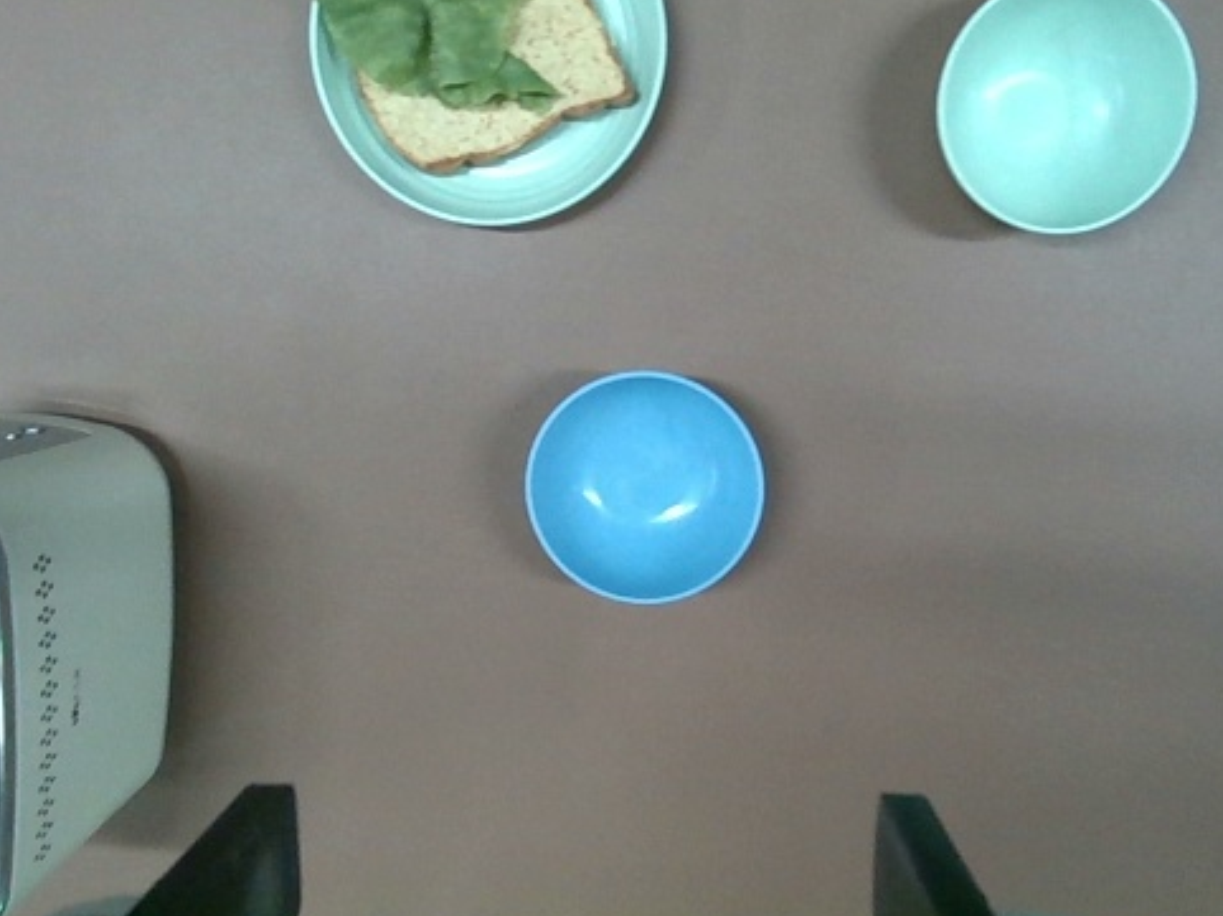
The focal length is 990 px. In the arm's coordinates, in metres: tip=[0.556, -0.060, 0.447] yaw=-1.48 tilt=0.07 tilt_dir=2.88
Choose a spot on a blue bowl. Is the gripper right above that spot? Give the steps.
Blue bowl: pixel (645, 478)
Spot straight below the gripper: (650, 466)
Error right in the picture ~ -0.004 m
Error up in the picture ~ -0.008 m
Picture right, in the arm's axes = (cos(yaw), sin(yaw)) = (cos(-1.48), sin(-1.48)) = (0.091, -0.996)
Picture up, in the arm's axes = (-sin(yaw), cos(yaw)) = (0.996, 0.091)
Move = error right * picture right + error up * picture up = -0.004 * (0.091, -0.996) + (-0.008) * (0.996, 0.091) = (-0.008, 0.003) m
New position = tip + move = (0.556, -0.060) + (-0.008, 0.003) = (0.548, -0.057) m
Distance to move = sqrt((-0.008)**2 + 0.003**2) = 0.009 m
Lined up (within 0.02 m)? 0.009 < 0.02, so yes
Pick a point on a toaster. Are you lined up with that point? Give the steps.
Toaster: pixel (1, 546)
Spot straight below the gripper: (650, 466)
Error right in the picture ~ -0.299 m
Error up in the picture ~ -0.011 m
Picture right, in the arm's axes = (cos(yaw), sin(yaw)) = (cos(-1.48), sin(-1.48)) = (0.091, -0.996)
Picture up, in the arm's axes = (-sin(yaw), cos(yaw)) = (0.996, 0.091)
Move = error right * picture right + error up * picture up = -0.299 * (0.091, -0.996) + (-0.011) * (0.996, 0.091) = (-0.038, 0.297) m
New position = tip + move = (0.556, -0.060) + (-0.038, 0.297) = (0.518, 0.237) m
Distance to move = sqrt((-0.038)**2 + 0.297**2) = 0.299 m
Lined up (within 0.02 m)? 0.299 >= 0.02, so no
